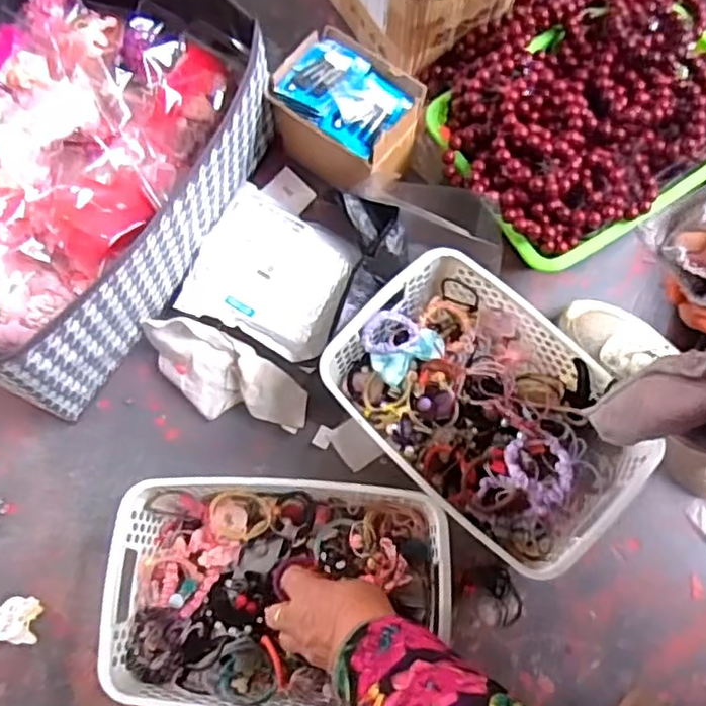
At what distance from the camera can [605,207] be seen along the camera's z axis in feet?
2.23

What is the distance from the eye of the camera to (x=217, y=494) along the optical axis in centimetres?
64.8

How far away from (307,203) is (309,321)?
165mm

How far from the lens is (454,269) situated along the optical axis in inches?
26.92

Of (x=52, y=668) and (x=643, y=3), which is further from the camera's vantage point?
(x=643, y=3)

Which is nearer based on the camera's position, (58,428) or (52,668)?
(52,668)

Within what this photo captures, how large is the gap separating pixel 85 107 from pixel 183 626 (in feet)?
1.64

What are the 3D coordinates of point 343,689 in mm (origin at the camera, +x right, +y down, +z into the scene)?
(-6, 224, 436)

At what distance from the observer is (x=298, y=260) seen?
2.441 ft

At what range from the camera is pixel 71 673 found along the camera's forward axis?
0.65 m

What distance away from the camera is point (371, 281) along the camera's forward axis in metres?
0.70

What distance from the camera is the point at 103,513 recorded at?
0.69m

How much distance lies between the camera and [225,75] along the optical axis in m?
0.72

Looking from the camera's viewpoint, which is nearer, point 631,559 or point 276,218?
point 631,559

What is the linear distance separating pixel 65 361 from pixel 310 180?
352mm

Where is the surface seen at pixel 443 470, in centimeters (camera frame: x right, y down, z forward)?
(8.9, 11.7, 65.8)

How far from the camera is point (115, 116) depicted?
686 millimetres

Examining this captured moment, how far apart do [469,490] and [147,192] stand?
16.76 inches

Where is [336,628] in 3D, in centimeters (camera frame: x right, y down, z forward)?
(-1.2, 20.6, 49.1)

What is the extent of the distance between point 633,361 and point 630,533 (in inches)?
7.20

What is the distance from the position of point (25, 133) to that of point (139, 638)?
0.48 m
